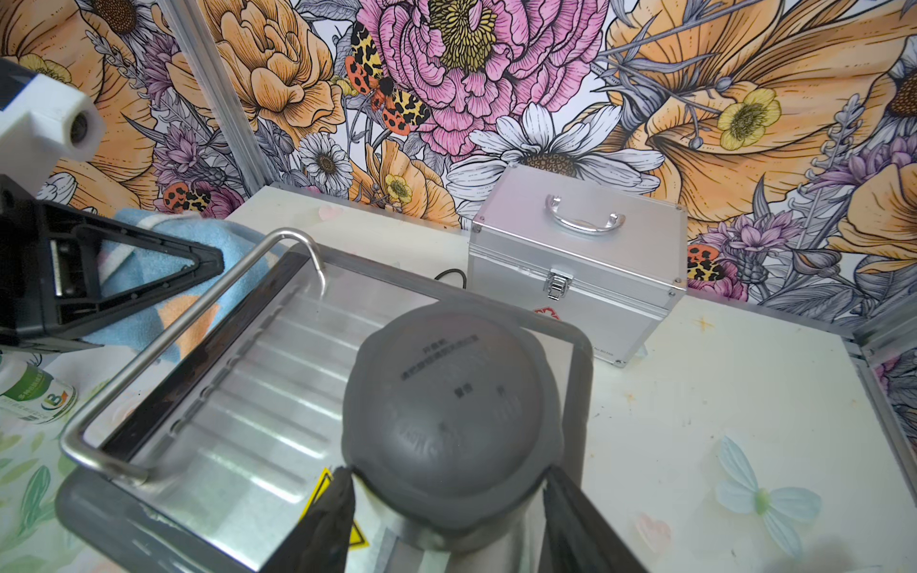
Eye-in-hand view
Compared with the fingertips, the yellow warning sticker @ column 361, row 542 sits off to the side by 34 millimetres to the left.
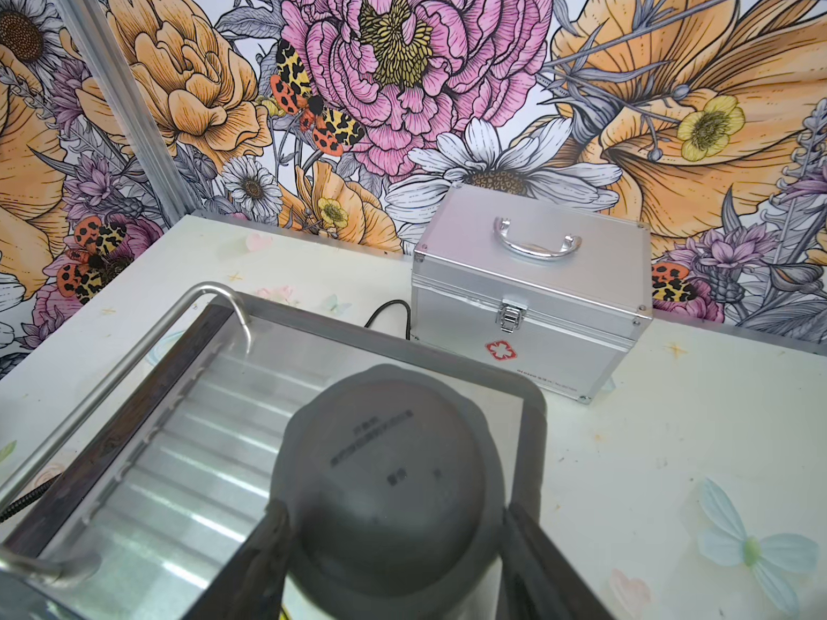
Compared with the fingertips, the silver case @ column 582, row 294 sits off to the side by 194 millimetres to the right.
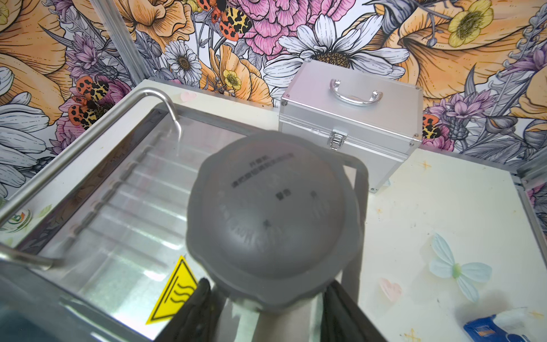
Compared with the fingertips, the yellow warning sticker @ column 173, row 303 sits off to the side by 51 millimetres to the left.
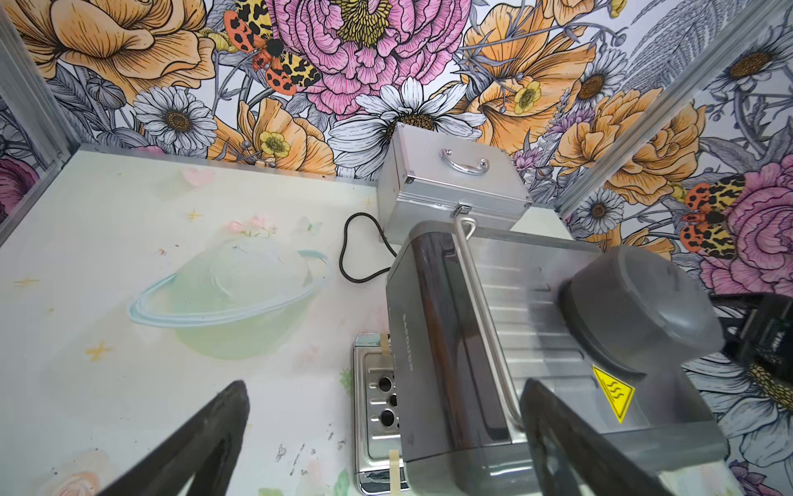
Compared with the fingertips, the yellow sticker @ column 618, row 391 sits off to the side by 153 millimetres to the right.
